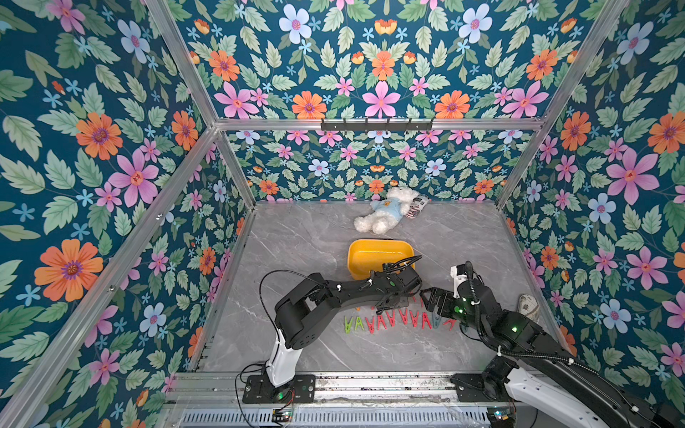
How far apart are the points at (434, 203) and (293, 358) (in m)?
0.91
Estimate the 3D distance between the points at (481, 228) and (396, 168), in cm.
45.2
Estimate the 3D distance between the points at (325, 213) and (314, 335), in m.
0.74
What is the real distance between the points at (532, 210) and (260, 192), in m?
1.17
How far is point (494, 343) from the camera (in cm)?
54.4
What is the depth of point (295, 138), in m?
1.01
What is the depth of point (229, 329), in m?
0.87
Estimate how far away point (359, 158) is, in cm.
108.4
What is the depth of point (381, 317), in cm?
87.5
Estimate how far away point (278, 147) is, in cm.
103.6
